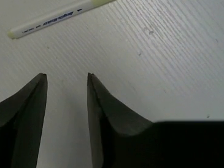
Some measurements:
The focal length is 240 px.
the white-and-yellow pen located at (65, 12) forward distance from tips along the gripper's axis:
10 cm
